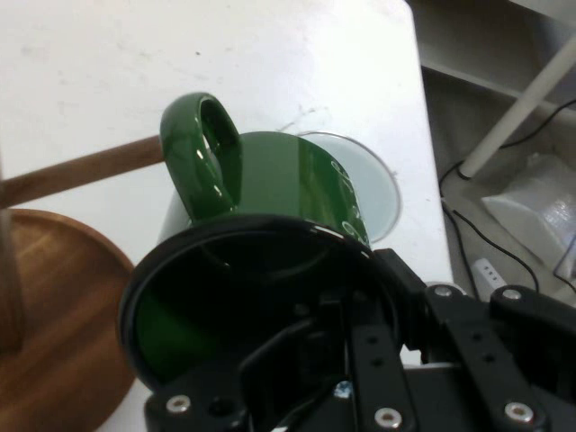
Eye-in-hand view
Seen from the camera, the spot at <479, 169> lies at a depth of 144.0 cm.
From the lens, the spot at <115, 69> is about 42.5 cm away.
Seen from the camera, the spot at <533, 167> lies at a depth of 142.5 cm.
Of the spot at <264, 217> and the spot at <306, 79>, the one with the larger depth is the spot at <306, 79>.
